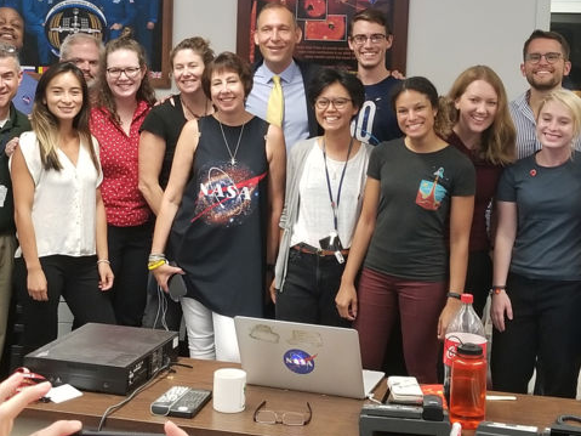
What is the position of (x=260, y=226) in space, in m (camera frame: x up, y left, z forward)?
(-0.03, 0.11, 3.67)

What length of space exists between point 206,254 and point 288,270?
0.31 metres

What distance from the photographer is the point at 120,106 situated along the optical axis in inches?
158

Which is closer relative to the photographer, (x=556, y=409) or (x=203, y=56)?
(x=556, y=409)

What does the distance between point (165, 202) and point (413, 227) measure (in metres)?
0.94

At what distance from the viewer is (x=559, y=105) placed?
333 centimetres

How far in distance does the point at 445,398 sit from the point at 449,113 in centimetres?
142

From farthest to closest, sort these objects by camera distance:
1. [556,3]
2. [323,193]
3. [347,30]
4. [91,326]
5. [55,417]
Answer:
[556,3]
[347,30]
[323,193]
[91,326]
[55,417]

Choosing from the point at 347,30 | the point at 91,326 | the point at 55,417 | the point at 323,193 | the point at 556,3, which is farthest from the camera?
the point at 556,3

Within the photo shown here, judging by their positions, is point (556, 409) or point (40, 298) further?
point (40, 298)

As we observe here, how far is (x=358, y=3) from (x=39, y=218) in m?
2.13

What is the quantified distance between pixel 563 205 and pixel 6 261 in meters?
2.08

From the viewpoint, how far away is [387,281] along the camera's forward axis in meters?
3.47

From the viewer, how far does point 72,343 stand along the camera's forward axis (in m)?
2.81

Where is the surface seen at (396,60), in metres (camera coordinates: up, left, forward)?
(0.79, -0.53, 4.99)

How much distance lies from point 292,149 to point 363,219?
38cm

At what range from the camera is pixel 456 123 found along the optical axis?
3696mm

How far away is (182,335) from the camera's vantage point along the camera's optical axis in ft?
13.1

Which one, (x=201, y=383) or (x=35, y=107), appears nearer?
(x=201, y=383)

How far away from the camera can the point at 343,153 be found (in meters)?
3.61

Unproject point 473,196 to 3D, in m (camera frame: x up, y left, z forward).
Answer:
(0.08, -0.63, 3.44)

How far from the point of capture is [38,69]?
5.22 metres

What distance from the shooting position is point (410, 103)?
134 inches
